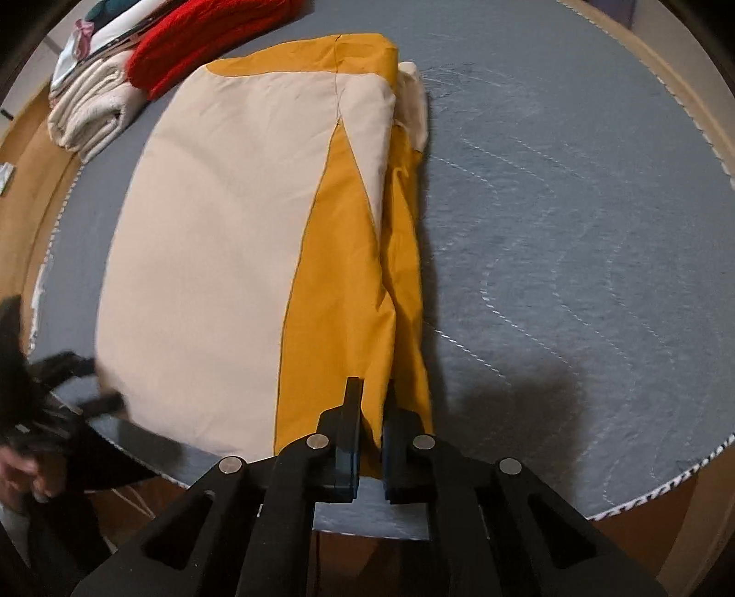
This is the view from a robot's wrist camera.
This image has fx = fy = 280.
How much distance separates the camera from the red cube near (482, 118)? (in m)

no red cube visible

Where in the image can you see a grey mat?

(573, 229)

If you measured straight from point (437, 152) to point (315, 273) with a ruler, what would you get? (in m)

0.156m

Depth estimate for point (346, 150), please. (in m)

0.145m

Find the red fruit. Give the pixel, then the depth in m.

no red fruit visible

